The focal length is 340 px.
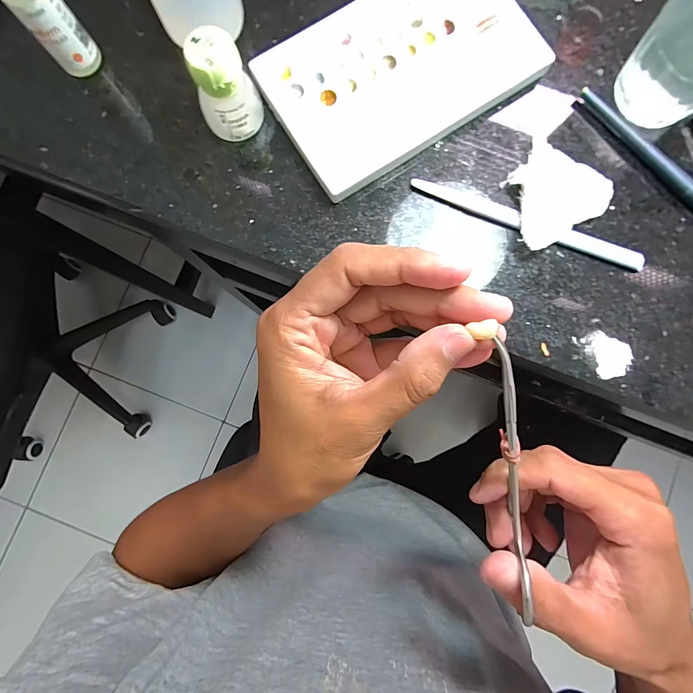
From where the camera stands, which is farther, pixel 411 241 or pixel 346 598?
pixel 346 598

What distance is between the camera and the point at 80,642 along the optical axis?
0.199 m

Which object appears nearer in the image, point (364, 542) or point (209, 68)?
point (209, 68)

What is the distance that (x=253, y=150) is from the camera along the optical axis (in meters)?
0.204

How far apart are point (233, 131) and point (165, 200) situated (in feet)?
0.184

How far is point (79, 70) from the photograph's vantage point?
0.200 m

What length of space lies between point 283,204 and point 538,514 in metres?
0.239

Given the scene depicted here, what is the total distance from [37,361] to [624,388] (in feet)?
3.459

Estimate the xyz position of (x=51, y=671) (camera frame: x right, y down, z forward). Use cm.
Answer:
(-16.1, 17.8, 18.6)

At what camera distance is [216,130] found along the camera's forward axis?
0.653ft

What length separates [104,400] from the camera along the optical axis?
0.865 metres

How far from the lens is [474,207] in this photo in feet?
0.659

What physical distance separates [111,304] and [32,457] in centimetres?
47.5

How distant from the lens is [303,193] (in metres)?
0.202

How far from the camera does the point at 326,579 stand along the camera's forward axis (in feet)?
0.857

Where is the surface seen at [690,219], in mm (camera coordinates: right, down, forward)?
(205, -75, 202)

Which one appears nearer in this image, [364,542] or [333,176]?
[333,176]

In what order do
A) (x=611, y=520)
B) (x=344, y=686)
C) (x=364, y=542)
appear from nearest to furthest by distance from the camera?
(x=611, y=520)
(x=344, y=686)
(x=364, y=542)

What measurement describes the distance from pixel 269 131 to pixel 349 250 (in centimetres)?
13.3

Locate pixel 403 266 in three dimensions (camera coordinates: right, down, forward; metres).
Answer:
(0.020, -0.028, 0.119)

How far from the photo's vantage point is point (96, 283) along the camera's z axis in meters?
1.028

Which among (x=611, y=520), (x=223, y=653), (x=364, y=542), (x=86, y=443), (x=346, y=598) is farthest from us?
(x=86, y=443)

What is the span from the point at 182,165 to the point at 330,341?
14.8cm
